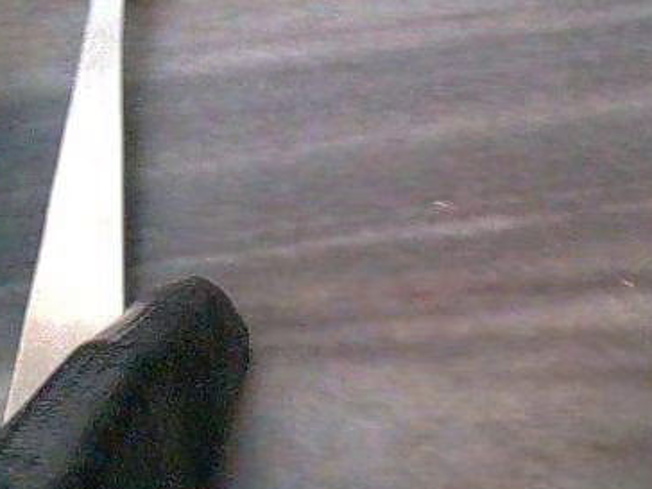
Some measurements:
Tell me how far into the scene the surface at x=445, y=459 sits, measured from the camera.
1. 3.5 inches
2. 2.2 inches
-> 1
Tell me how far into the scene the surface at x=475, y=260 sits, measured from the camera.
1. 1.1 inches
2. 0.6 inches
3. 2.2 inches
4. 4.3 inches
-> 4
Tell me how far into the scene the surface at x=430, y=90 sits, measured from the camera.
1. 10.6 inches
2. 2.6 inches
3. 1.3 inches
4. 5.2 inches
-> 4
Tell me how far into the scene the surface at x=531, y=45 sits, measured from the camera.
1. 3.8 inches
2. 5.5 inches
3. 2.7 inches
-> 2
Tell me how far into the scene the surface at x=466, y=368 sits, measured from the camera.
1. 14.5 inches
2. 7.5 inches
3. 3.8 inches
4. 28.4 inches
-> 3
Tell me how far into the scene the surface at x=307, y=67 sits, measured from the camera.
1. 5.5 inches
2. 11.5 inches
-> 1
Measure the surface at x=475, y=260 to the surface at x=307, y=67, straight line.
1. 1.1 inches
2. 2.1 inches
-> 2
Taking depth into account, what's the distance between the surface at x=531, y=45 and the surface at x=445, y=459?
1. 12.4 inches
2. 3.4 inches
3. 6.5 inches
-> 2
